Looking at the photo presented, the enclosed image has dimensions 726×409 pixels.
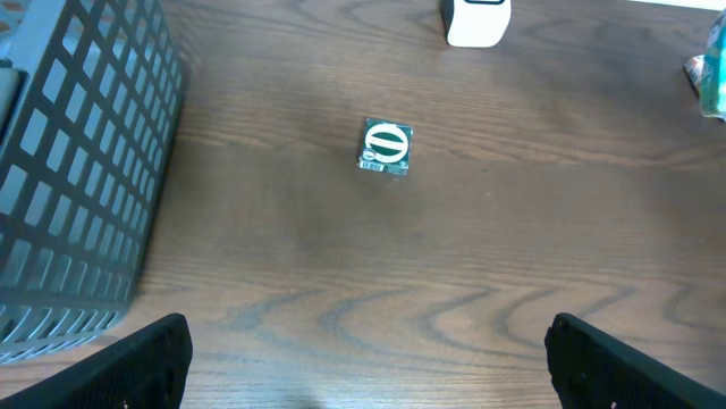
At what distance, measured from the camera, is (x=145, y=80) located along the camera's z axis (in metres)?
0.346

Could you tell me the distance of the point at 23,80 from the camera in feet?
0.662

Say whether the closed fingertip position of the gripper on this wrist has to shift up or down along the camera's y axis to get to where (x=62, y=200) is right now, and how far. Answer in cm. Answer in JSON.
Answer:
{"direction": "up", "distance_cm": 3.6}

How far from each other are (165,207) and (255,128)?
150mm

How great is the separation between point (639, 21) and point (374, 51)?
50.7 centimetres

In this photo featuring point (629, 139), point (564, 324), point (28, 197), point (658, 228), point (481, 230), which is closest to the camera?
point (564, 324)

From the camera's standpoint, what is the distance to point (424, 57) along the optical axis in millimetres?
570

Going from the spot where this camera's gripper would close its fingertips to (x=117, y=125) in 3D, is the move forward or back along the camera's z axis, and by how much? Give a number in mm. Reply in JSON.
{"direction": "forward", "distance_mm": 206}

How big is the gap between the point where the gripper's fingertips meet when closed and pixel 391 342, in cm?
35.4

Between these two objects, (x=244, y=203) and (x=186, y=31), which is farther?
(x=186, y=31)

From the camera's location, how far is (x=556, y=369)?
0.299 feet

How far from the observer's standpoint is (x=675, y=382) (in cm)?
6.1

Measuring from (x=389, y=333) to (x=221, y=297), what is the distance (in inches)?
7.72

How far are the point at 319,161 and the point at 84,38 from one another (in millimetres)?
279

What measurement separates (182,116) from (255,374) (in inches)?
13.21

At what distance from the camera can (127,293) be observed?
36.8 centimetres

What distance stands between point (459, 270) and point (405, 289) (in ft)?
0.244

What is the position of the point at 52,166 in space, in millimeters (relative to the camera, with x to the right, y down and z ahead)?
(-197, -24, 230)

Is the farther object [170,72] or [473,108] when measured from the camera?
[473,108]

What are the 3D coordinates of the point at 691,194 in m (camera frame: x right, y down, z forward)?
(0.491, -0.014, 0.550)

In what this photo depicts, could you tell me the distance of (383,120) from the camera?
0.522 m

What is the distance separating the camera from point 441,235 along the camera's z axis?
1.561ft

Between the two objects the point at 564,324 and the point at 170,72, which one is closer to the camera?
the point at 564,324

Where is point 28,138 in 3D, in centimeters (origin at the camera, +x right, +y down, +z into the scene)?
(-19.2, -3.8, 20.8)

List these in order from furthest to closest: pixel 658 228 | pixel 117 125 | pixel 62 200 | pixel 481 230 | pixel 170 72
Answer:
1. pixel 658 228
2. pixel 481 230
3. pixel 170 72
4. pixel 117 125
5. pixel 62 200

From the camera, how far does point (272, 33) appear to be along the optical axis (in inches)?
21.59

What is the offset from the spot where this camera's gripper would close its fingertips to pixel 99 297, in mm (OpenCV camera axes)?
(-226, 45, 217)
